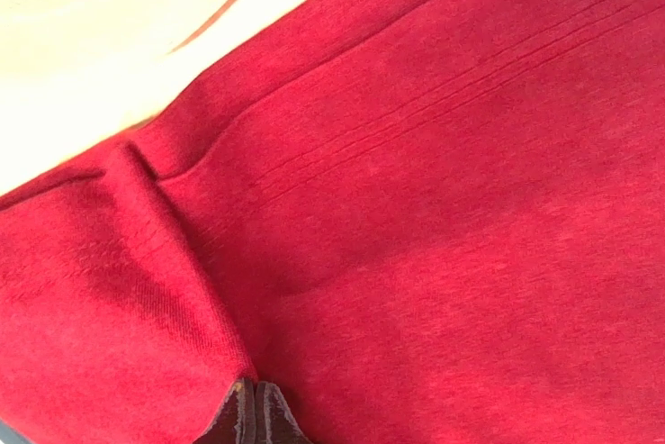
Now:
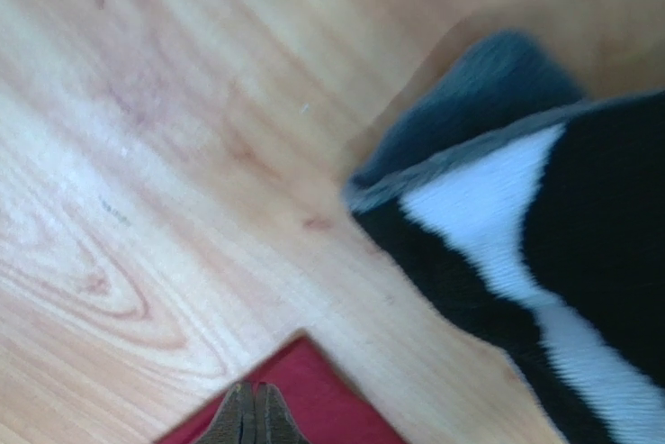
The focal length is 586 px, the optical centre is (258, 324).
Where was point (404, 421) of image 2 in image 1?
out of view
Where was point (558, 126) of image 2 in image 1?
out of view
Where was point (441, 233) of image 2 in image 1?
out of view
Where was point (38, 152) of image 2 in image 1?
out of view
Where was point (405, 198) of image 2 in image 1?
out of view
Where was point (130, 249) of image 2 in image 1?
out of view
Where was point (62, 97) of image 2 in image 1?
out of view
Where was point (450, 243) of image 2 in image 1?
out of view
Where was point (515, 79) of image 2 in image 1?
out of view
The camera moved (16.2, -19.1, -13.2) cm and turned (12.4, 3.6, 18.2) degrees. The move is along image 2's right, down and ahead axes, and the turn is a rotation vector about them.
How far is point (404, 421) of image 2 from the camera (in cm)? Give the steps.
Match in image 1: out of view, so can't triangulate
Depth by eye ≈ 22.9 cm
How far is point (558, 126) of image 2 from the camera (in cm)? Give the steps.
Match in image 1: out of view, so can't triangulate
Depth by eye ≈ 14.1 cm
